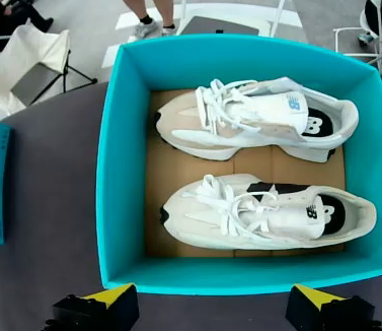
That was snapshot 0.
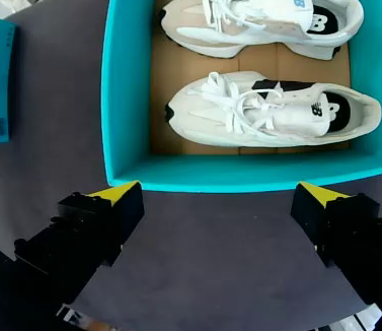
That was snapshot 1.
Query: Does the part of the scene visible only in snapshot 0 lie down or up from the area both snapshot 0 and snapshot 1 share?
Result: up
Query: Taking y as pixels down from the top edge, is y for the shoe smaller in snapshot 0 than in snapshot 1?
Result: no
